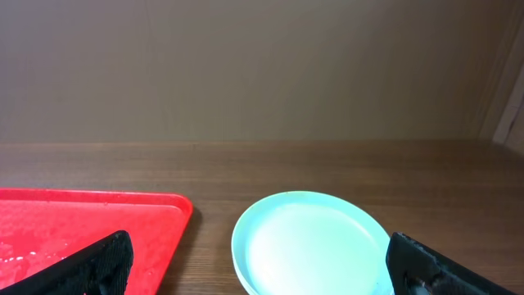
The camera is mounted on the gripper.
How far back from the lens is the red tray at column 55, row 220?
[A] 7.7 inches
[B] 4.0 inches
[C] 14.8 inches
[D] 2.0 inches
C

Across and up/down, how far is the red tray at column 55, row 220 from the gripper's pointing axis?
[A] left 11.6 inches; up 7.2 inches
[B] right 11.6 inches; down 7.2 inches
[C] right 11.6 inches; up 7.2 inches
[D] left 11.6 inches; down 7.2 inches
D

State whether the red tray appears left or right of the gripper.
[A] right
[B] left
B

